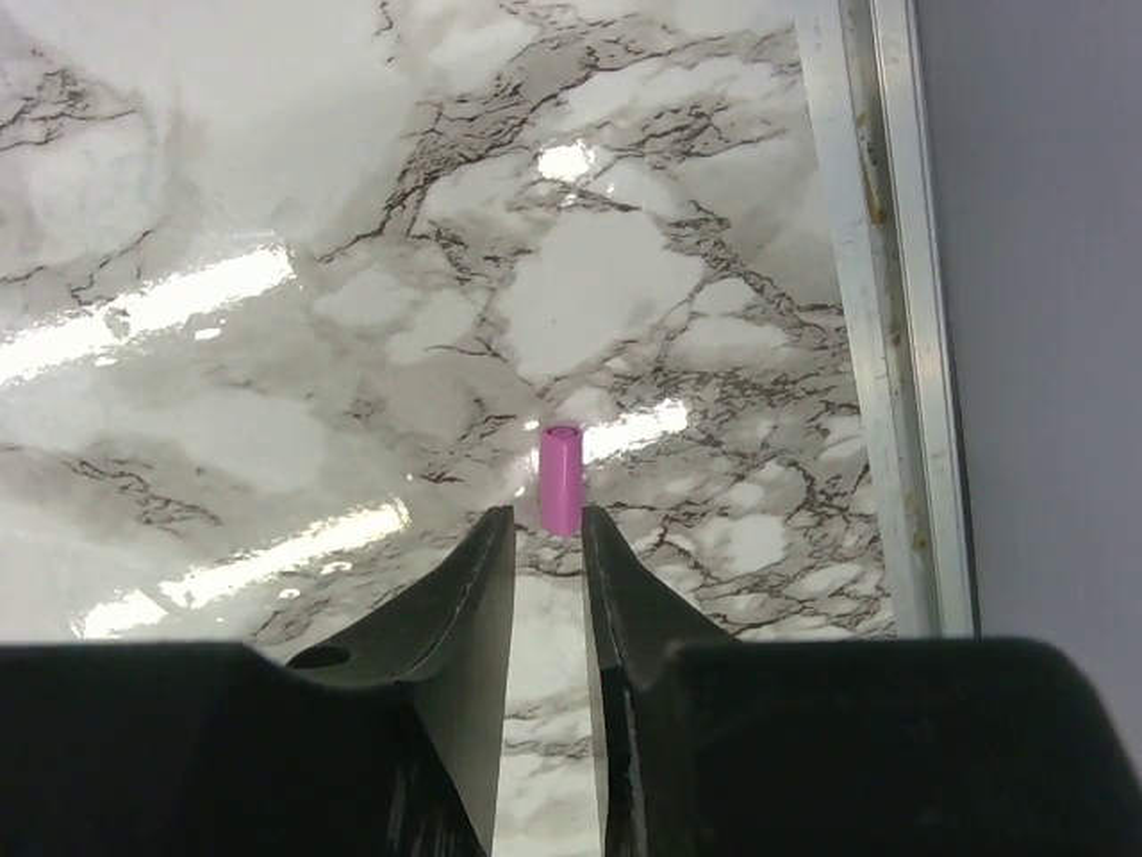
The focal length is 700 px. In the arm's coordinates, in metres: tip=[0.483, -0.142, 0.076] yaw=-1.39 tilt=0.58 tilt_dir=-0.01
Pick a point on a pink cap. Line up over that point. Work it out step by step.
Pink cap: pixel (561, 441)
Going straight down, the gripper lands at: (530, 438)
Error right in the picture ≈ 0.008 m
Error up in the picture ≈ 0.001 m
Picture right, in the arm's axes = (cos(yaw), sin(yaw)) = (cos(-1.39), sin(-1.39)) = (0.180, -0.984)
Picture up, in the arm's axes = (-sin(yaw), cos(yaw)) = (0.984, 0.180)
Move = error right · picture right + error up · picture up = 0.008 · (0.180, -0.984) + 0.001 · (0.984, 0.180) = (0.002, -0.008) m
Goal = tip + move = (0.483, -0.142) + (0.002, -0.008) = (0.485, -0.150) m
Distance to move = √(0.002² + (-0.008)²) = 0.008 m
Lined up to begin with (within 0.02 m)? 0.008 < 0.02, so yes
